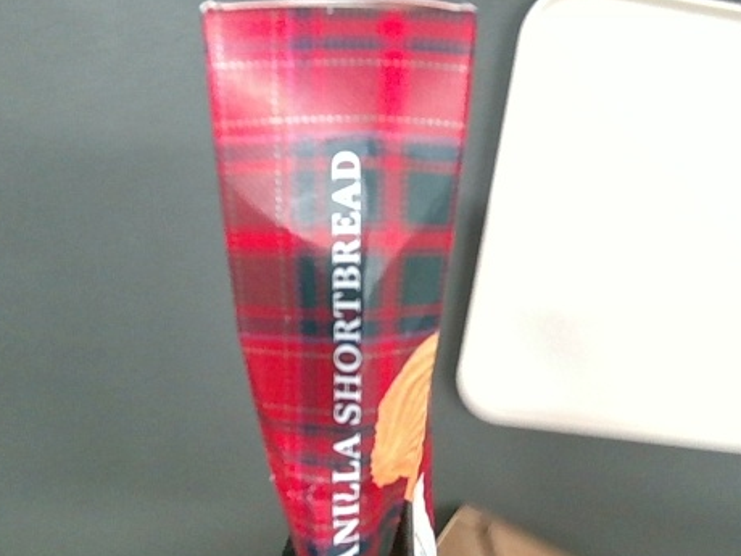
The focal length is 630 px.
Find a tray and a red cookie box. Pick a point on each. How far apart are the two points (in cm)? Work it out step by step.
Tray: pixel (714, 239), depth ≈ 38.7 cm
Red cookie box: pixel (343, 287), depth ≈ 8.9 cm
Gap across the image ≈ 21.1 cm
Depth gap = 38.7 - 8.9 = 29.8 cm
Total distance = sqrt(gap across the image^2 + depth gap^2) = sqrt(21.1^2 + 29.8^2) = 36.5 cm
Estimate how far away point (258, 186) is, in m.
0.09
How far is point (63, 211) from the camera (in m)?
0.37
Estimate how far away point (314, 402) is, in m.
0.10
